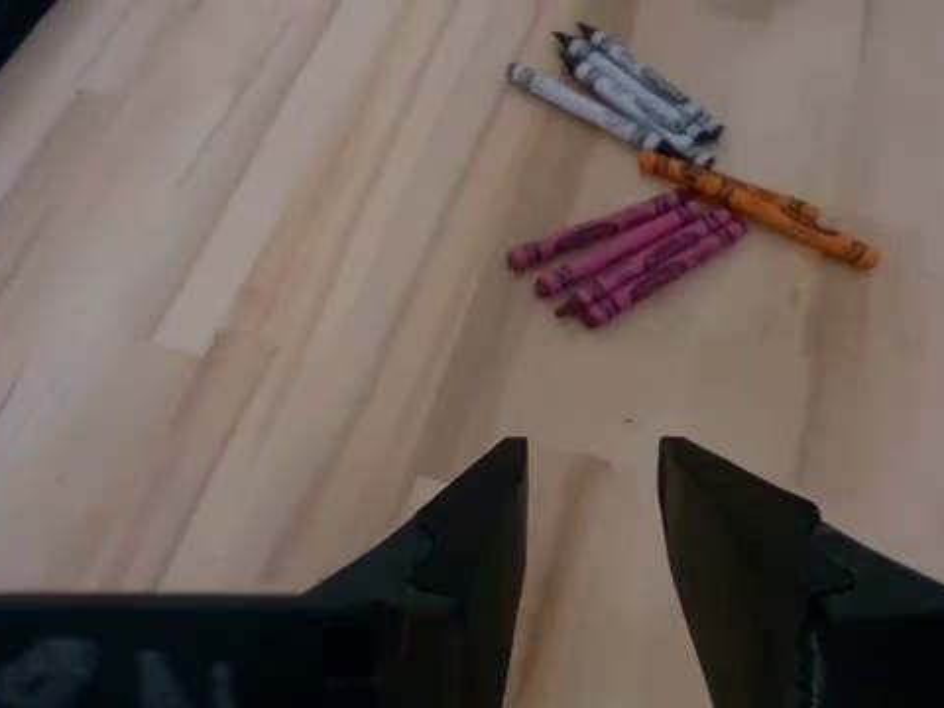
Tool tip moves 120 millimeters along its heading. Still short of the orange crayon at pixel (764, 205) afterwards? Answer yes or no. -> Yes
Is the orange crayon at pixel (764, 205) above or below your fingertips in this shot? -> Above
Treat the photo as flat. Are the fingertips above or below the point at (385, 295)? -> Below
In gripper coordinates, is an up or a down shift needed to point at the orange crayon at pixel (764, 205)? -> Up
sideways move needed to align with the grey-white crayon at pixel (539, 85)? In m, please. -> 0.014 meters left
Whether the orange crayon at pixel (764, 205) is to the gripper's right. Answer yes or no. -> Yes
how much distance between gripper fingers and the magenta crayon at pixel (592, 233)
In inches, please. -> Approx. 6.9 inches
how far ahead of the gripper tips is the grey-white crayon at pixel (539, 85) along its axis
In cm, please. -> Approx. 22.4 centimeters
